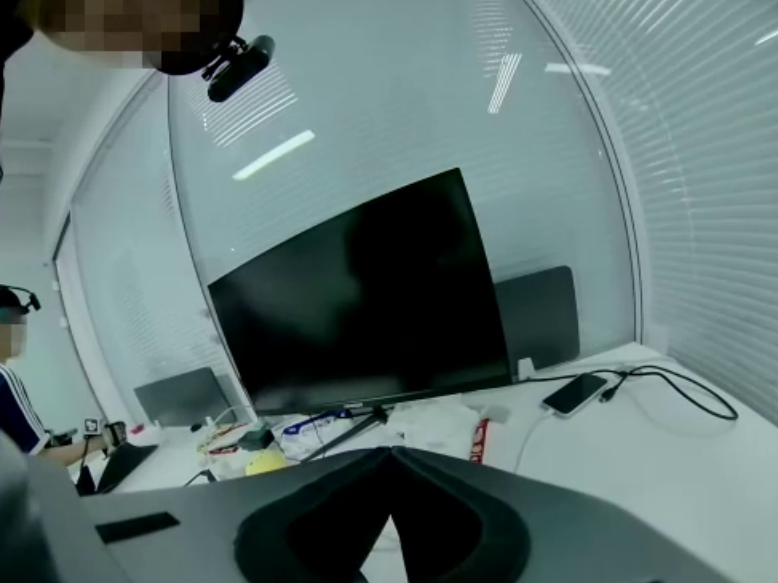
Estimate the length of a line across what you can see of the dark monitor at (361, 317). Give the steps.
Actual span ≈ 35.7 cm
Opposite edges: (331, 219), (388, 402)
Apparent span = sqrt((388 - 331)^2 + (402 - 219)^2) = 192 px
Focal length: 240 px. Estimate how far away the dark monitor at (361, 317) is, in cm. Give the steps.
Depth = focal length * actual span / apparent span = 240 * 35.7 / 192 = 44.6 cm
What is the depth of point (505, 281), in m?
0.506
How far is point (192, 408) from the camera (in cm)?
81.8
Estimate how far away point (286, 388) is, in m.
0.523
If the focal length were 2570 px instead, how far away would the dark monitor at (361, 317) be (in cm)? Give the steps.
Depth = focal length * actual span / apparent span = 2570 * 35.7 / 192 = 477.9 cm
